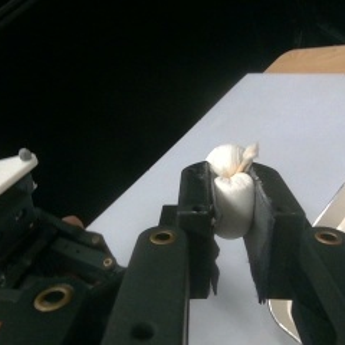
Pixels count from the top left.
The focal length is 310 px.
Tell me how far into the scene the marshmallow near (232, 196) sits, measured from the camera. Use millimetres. 94mm
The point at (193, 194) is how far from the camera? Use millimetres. 85mm
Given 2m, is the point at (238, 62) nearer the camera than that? yep
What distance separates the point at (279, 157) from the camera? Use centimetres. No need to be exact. 35cm
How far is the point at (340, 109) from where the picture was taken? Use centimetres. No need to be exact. 34cm
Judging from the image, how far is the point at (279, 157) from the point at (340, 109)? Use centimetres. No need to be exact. 9cm
